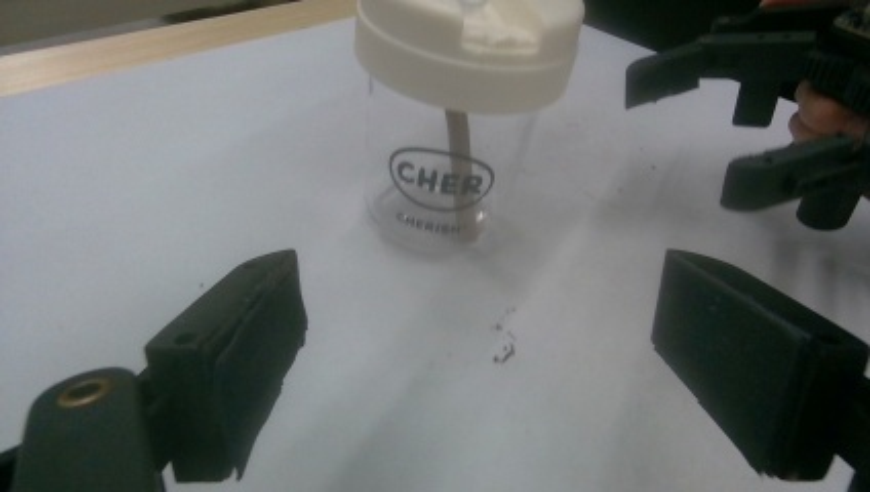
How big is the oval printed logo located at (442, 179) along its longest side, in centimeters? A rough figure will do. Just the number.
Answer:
4
